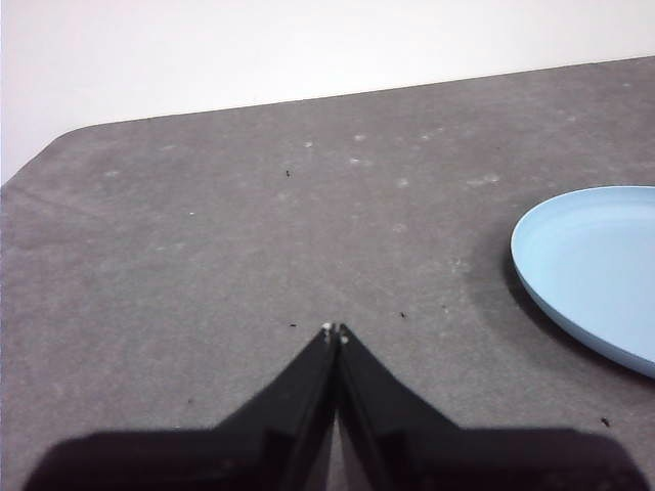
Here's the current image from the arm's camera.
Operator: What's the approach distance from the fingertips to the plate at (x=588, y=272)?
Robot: 0.179 meters
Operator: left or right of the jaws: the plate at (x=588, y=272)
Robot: Right
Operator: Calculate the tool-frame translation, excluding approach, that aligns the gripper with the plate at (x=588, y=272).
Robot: 0.174 meters right and 0.058 meters down
